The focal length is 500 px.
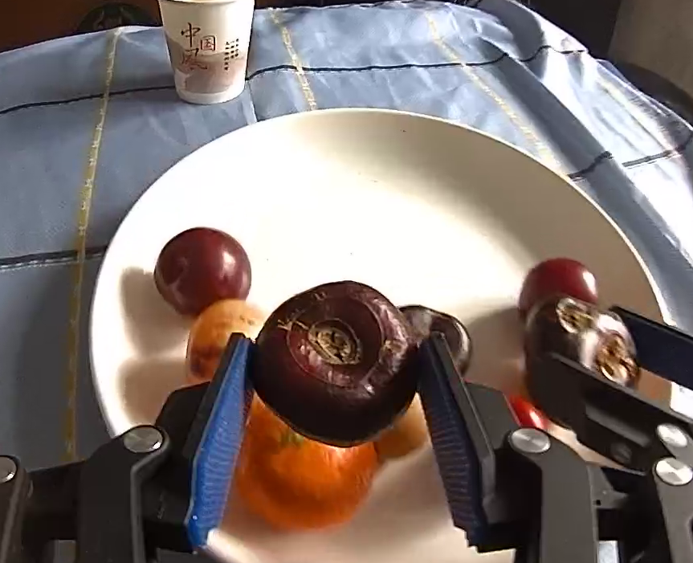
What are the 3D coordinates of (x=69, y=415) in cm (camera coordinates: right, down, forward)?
(-11.4, 5.9, 17.9)

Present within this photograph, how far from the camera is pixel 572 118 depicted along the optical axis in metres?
0.349

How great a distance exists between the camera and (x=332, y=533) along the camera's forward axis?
0.156 meters

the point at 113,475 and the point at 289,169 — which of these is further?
the point at 289,169

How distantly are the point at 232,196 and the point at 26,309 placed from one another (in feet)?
0.397

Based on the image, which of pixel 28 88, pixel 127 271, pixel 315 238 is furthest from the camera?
pixel 28 88

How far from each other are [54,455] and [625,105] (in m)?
0.504

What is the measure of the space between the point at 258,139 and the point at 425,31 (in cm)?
28.4

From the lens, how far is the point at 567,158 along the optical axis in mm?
335

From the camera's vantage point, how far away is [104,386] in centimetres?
15.5

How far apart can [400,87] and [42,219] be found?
0.930 feet

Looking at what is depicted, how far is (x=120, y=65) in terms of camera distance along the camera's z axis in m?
0.350

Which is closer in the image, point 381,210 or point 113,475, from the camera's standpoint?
point 113,475

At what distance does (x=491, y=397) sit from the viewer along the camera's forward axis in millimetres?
96

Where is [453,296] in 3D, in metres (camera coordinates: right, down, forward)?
(0.053, 0.008, 0.240)

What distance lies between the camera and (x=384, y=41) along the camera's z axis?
42.1cm

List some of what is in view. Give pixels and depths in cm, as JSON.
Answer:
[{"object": "paper cup", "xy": [207, 34], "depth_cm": 28.4}, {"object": "white plate", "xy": [383, 171], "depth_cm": 28.0}, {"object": "dark purple-brown fruit", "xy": [333, 380], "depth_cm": 11.5}]

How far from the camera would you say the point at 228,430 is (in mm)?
95
